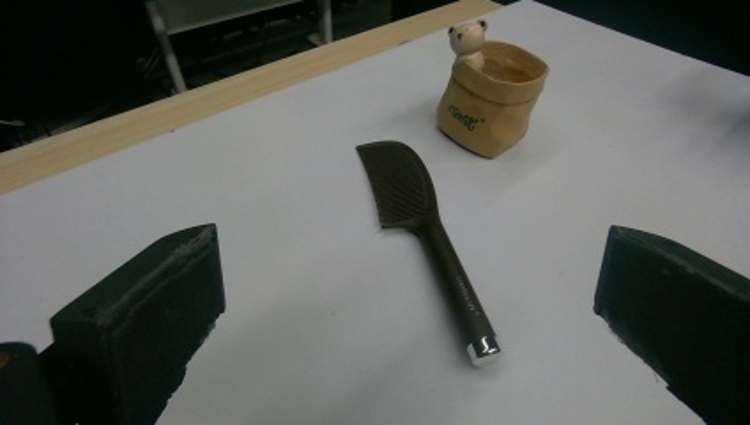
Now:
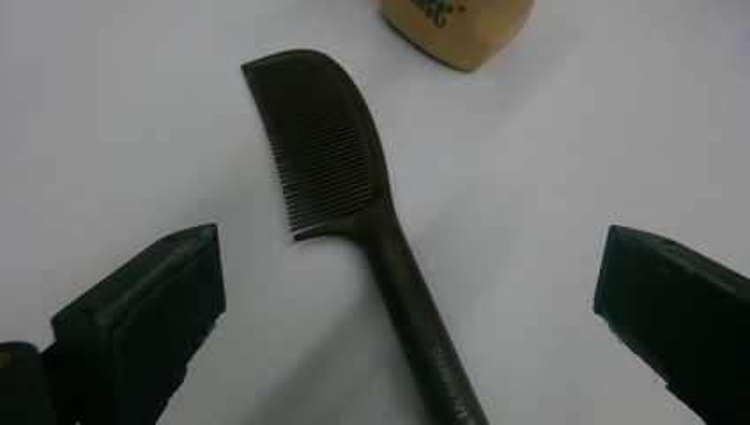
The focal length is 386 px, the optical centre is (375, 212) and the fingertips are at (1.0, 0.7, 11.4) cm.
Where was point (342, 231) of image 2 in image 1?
[408, 225]
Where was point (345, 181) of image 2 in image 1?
[412, 201]
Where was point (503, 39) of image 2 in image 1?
[510, 140]
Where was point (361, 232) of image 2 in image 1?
[419, 226]
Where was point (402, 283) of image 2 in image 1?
[442, 249]
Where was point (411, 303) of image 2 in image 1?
[447, 259]
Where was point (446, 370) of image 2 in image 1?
[464, 288]
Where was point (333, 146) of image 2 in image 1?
[405, 185]
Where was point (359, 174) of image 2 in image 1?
[419, 198]
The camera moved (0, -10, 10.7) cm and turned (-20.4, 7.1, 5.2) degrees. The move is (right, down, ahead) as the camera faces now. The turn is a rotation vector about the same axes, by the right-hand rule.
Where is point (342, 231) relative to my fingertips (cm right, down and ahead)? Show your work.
In image 1: (408, 225)
Lens distortion: small
With the camera's turn undone = (408, 225) rotated by (20.4, -7.1, -5.2) degrees = (355, 82)
Parallax in y = 82 - 231 = -149 px
Pixels from centre = 82 - 212 = -130 px
Depth = (focal length · move down - pixels from centre · move ahead) / parallax = (386 · (-10) - (-130) · 10.7) / (-149) = (-3860 - (-1391)) / (-149) = -2469 / (-149) = 16.6 cm
Right of the camera = (x - centre x) · depth / focal length = (342 - 375) · 16.6 / 386 = -1.4 cm
Down from the camera = (y - centre y) · depth / focal length = (231 - 212) · 16.6 / 386 = 0.8 cm
From the fingertips = (right, down, depth) - fingertips = (-1.4, 0.8, 16.6) - (1.0, 0.7, 11.4) = (-2.4, 0.1, 5.2) cm
If I closed now, would that point be between the fingertips? no
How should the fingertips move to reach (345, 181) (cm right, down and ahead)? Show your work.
In image 1: (412, 201)
Lens distortion: small
With the camera's turn undone = (412, 201) rotated by (20.4, -7.1, -5.2) degrees = (357, 55)
Parallax in y = 55 - 181 = -126 px
Pixels from centre = 55 - 212 = -157 px
Depth = (focal length · move down - pixels from centre · move ahead) / parallax = (386 · (-10) - (-157) · 10.7) / (-126) = (-3860 - (-1679.9)) / (-126) = -2180.1 / (-126) = 17.3 cm
Right of the camera = (x - centre x) · depth / focal length = (345 - 375) · 17.3 / 386 = -1.3 cm
Down from the camera = (y - centre y) · depth / focal length = (181 - 212) · 17.3 / 386 = -1.4 cm
From the fingertips = (right, down, depth) - fingertips = (-1.3, -1.4, 17.3) - (1.0, 0.7, 11.4) = (-2.3, -2.1, 5.9) cm
If I closed now, would that point be between the fingertips? no
